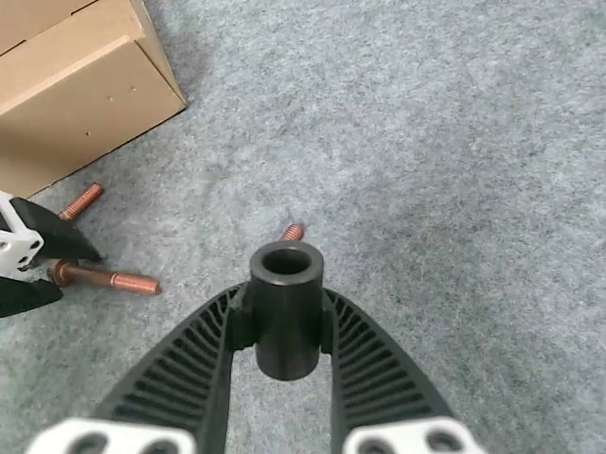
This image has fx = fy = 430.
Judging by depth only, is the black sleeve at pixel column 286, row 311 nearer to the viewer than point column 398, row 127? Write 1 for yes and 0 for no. 1
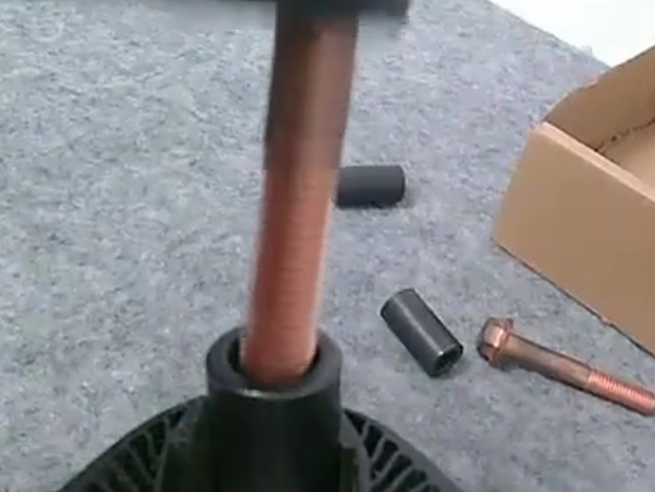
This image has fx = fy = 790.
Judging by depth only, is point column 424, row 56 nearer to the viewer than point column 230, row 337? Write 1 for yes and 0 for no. 0
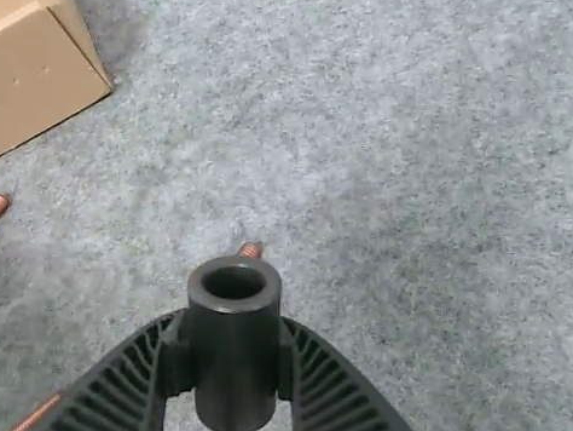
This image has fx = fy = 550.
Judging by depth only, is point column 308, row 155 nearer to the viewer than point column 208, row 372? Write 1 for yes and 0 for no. 0
